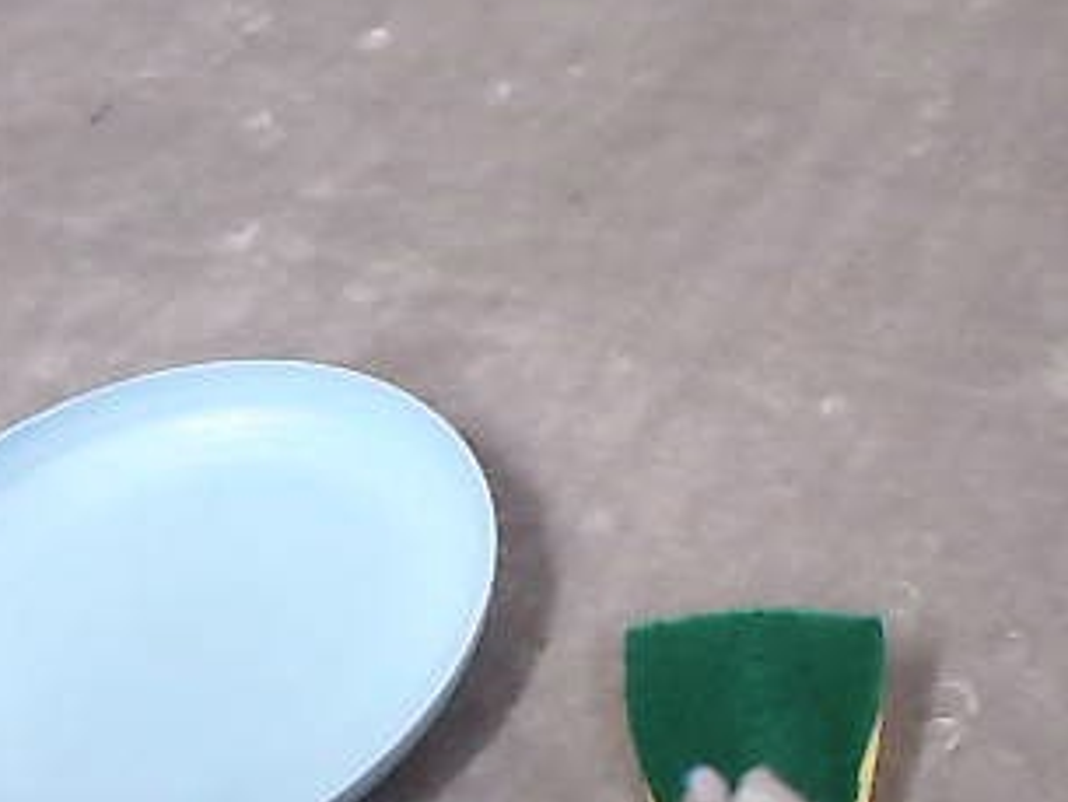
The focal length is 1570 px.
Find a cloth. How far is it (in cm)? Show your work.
Position in the image: (758, 698)
Opposite edges: (632, 737), (880, 737)
Span in pixels = 880 - 632 = 248 px
True span ≈ 6.2 cm
Depth = focal length × true span / span in pixels = 1570 × 6.2 / 248 = 39.2 cm
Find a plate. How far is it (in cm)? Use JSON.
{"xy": [141, 632], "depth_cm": 46.9}
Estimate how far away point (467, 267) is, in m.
0.577
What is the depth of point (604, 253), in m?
0.573
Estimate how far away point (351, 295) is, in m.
0.575
